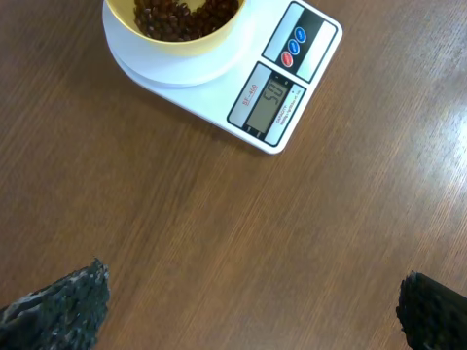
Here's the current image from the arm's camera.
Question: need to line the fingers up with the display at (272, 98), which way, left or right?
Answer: right

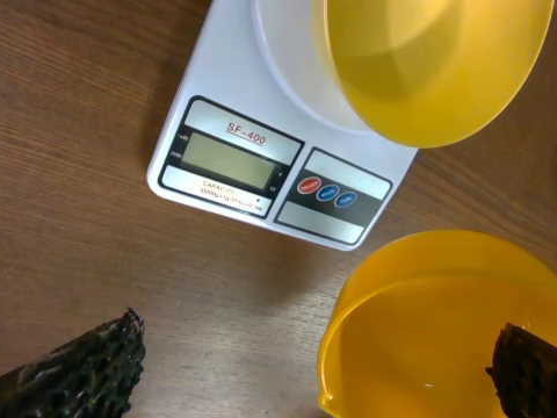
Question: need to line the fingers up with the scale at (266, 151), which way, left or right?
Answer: left

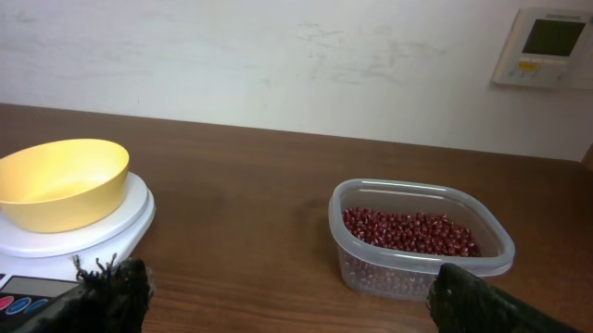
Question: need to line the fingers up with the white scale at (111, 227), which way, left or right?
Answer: left

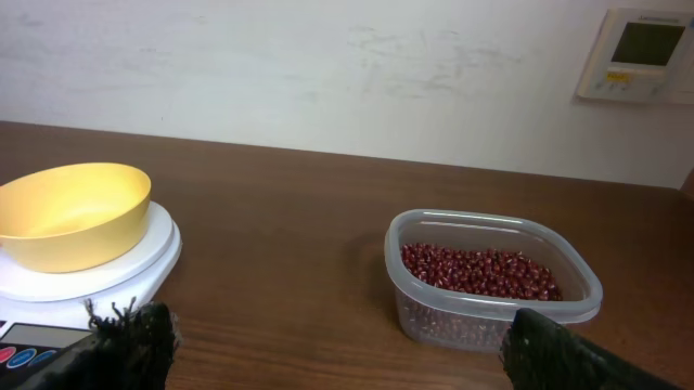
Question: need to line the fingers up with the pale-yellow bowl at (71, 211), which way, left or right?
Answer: left

